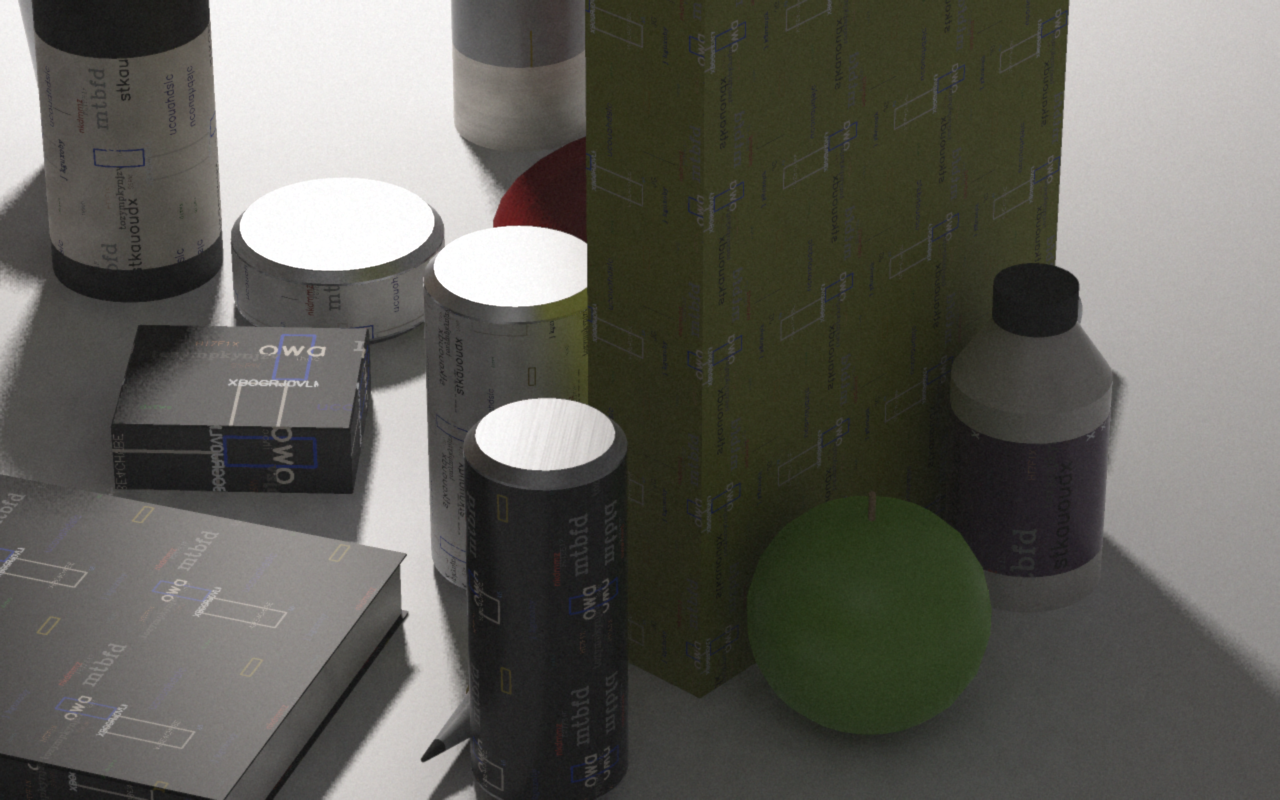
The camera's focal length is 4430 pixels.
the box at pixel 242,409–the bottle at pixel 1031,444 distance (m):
0.30
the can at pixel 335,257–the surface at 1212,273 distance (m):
0.36
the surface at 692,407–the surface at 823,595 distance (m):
0.08
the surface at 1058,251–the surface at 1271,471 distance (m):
0.18
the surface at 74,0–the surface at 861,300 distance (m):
0.37
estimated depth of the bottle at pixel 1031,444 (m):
1.54
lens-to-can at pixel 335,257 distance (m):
1.73
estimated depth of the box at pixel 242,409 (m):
1.65
